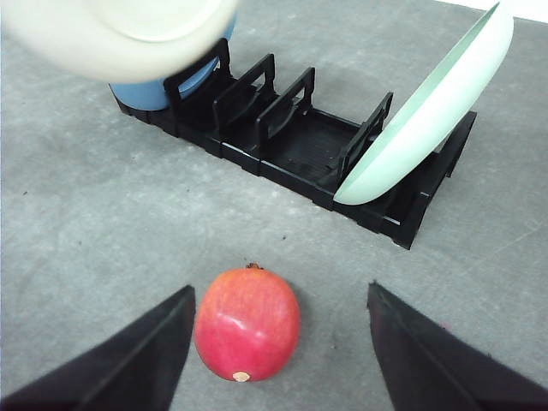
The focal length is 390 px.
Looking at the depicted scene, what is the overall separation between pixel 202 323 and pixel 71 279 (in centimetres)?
17.1

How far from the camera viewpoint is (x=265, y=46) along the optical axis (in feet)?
1.933

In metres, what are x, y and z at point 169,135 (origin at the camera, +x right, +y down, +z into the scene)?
(-0.139, -0.085, 0.479)

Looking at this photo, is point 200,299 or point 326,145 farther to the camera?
point 326,145

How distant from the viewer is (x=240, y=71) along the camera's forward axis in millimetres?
552

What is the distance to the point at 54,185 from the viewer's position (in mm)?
438

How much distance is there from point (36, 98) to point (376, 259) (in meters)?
0.504

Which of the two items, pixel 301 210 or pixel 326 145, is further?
pixel 326 145

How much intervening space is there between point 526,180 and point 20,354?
1.652 feet

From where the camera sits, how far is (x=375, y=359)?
1.003 ft

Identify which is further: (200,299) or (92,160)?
(92,160)

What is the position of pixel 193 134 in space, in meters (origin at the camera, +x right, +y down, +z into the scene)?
(-0.103, -0.082, 0.455)

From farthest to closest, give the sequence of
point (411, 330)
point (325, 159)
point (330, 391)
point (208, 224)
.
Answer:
point (325, 159) > point (208, 224) > point (330, 391) > point (411, 330)

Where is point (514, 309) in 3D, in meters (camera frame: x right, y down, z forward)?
(0.193, 0.087, 0.323)

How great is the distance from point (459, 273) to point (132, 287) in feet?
0.968

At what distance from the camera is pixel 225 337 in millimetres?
258

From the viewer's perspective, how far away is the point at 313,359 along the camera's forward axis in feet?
1.012

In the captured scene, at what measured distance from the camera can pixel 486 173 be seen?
1.357 feet

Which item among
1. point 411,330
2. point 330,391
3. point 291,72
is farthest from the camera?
point 291,72

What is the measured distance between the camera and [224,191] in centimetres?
42.0

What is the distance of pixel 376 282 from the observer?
0.345m

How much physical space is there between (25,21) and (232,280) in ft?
0.718

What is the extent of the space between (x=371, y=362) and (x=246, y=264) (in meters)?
0.137
